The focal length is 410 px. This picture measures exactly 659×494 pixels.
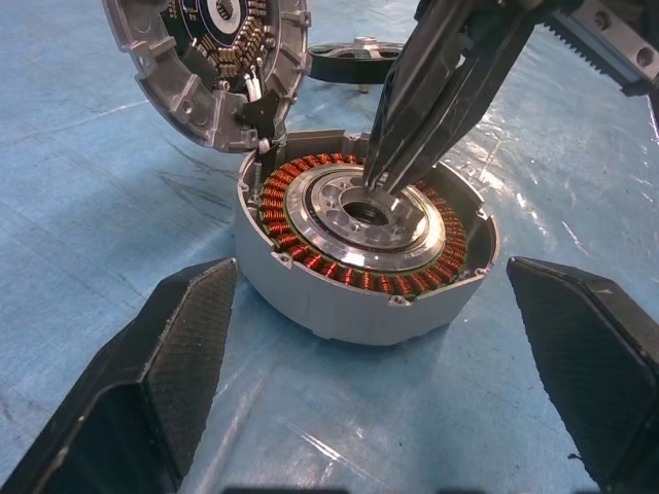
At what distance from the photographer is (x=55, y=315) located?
12.3 centimetres

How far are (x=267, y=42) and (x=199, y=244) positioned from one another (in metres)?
0.077

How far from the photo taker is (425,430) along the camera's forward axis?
0.123 m

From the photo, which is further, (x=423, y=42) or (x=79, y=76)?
(x=79, y=76)

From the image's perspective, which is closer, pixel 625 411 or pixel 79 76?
pixel 625 411

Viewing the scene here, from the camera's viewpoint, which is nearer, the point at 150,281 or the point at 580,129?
the point at 150,281

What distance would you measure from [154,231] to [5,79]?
0.459ft

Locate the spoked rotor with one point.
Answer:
(349, 61)

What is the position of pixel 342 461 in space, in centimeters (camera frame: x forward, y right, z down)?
(11.2, 0.3, 5.9)

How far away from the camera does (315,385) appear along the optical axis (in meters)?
0.125

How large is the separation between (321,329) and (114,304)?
0.221ft

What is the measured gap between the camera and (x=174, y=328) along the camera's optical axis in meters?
0.068

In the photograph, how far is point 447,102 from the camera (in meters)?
0.129

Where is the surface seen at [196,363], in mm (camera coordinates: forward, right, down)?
(76, -25, 22)

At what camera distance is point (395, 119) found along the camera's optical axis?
130 mm

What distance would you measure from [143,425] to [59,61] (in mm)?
252

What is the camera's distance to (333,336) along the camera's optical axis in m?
0.121

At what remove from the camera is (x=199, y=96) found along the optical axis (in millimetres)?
115
